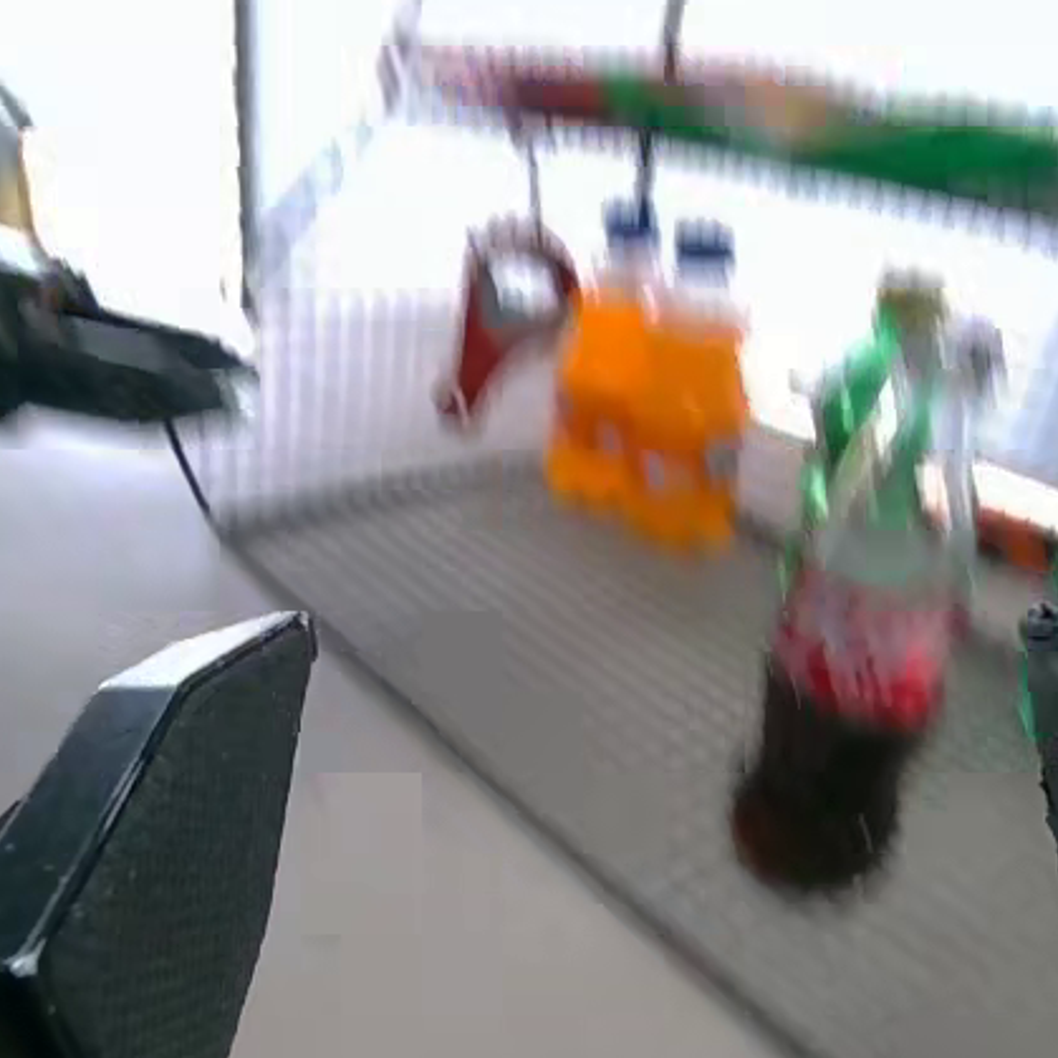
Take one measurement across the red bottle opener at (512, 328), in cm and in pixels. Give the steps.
Real size ~ 3.8 cm
Edges: (465, 318), (554, 337)
Size in the image = sqrt((554 - 465)**2 + (337 - 318)**2) = 91 px
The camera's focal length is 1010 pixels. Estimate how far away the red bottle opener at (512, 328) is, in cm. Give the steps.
Depth = focal length * real size / size in the image = 1010 * 3.8 / 91 = 42.2 cm
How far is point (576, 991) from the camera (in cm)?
27.0
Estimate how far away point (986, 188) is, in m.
0.244
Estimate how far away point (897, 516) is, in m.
0.273
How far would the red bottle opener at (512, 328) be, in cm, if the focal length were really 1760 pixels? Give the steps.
Depth = focal length * real size / size in the image = 1760 * 3.8 / 91 = 73.5 cm
